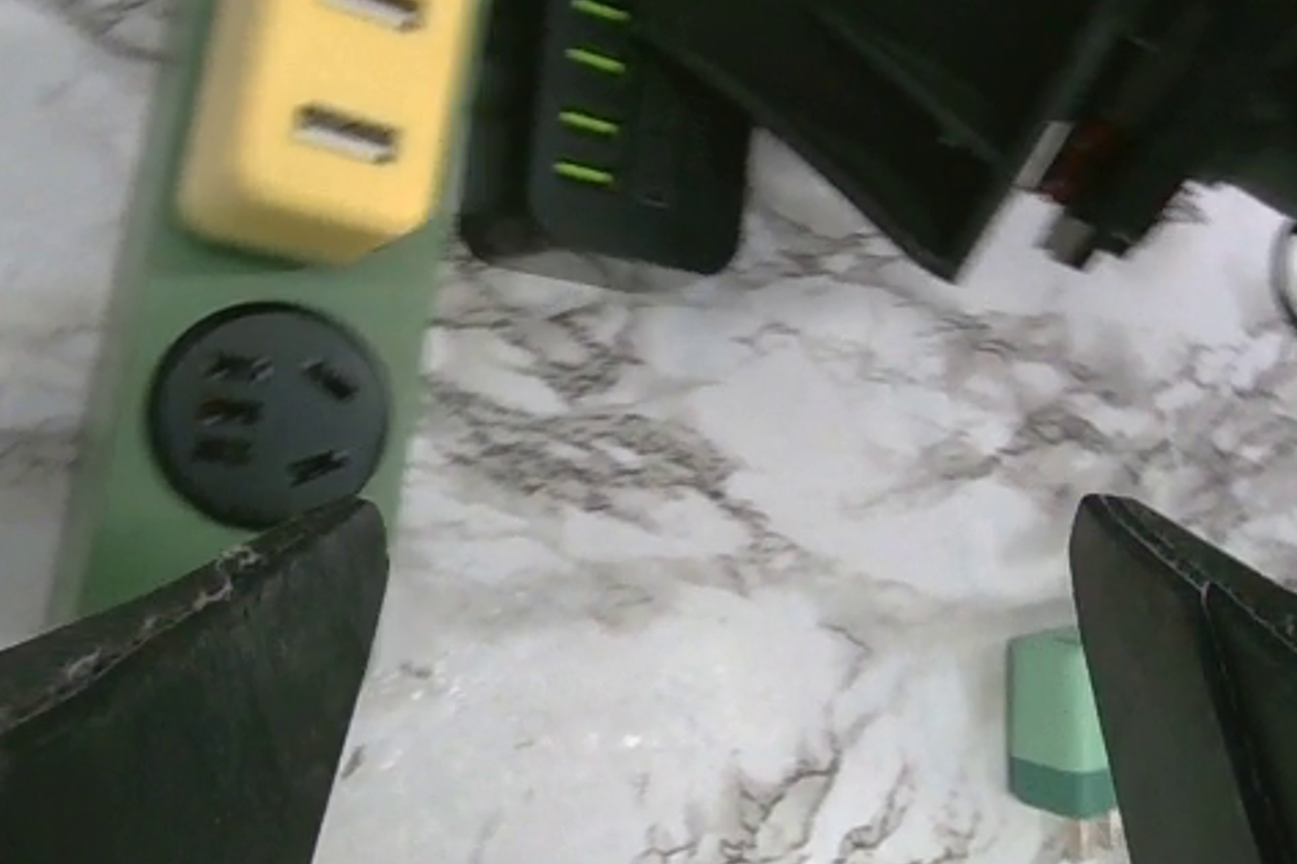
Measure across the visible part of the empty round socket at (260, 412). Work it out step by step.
Actual span ~ 3.7 cm
Endpoints: (151, 454), (383, 367)
Span in the image = sqrt((383 - 151)**2 + (454 - 367)**2) = 248 px
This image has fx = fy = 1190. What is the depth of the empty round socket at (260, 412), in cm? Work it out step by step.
Distance from the camera = focal length * actual span / span in the image = 1190 * 3.7 / 248 = 17.8 cm
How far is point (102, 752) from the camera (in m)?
0.085
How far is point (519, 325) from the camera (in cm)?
24.6
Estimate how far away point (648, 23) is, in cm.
22.2
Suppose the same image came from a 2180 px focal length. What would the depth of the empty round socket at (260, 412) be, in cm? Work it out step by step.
Distance from the camera = focal length * actual span / span in the image = 2180 * 3.7 / 248 = 32.5 cm
